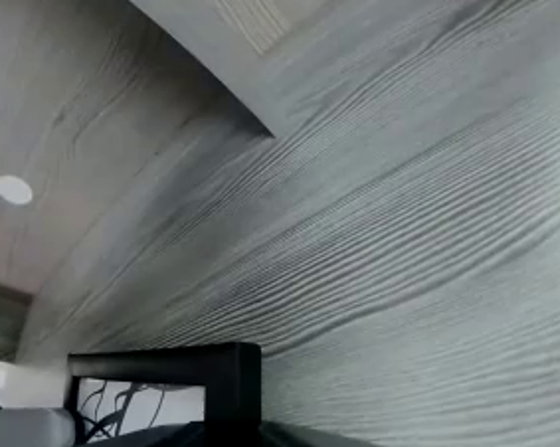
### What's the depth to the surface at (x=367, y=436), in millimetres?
approximately 78 millimetres

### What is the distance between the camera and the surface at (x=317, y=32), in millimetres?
approximately 210 millimetres

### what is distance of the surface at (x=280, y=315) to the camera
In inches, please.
approximately 4.7 inches

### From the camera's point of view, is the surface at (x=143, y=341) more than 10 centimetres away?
yes

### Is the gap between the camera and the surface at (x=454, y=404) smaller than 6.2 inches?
yes

